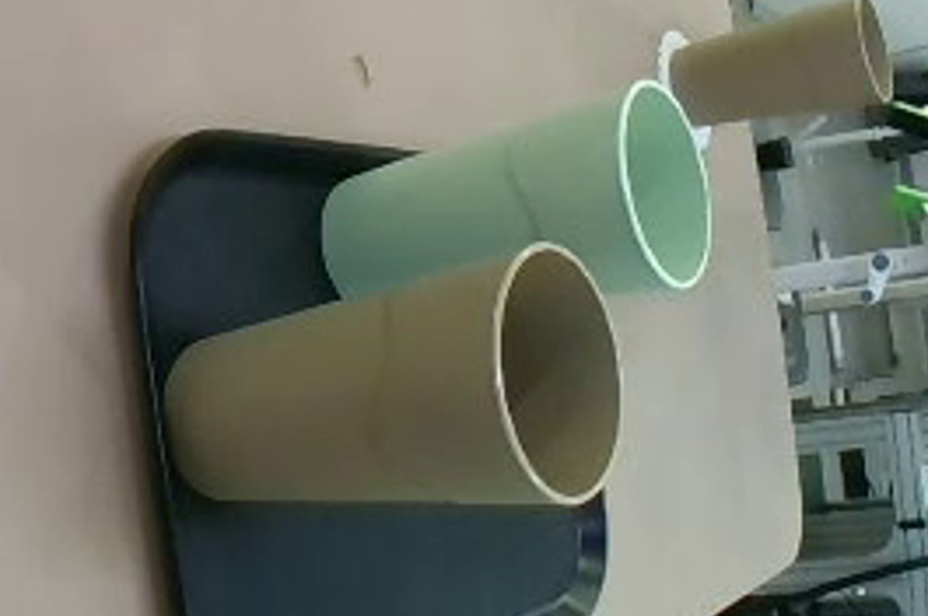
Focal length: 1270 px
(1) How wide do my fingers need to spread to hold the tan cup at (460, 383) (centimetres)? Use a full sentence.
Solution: The tan cup at (460, 383) measures 7 centimetres across.
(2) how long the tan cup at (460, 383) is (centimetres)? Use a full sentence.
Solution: The physical length of the tan cup at (460, 383) comes to roughly 17 centimetres.
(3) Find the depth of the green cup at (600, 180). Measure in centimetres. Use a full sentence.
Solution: Measured from the camera, the green cup at (600, 180) is 48 centimetres away.
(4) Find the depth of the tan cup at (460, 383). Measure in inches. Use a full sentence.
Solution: Seen from the camera, the tan cup at (460, 383) lies at a depth of 15 inches.
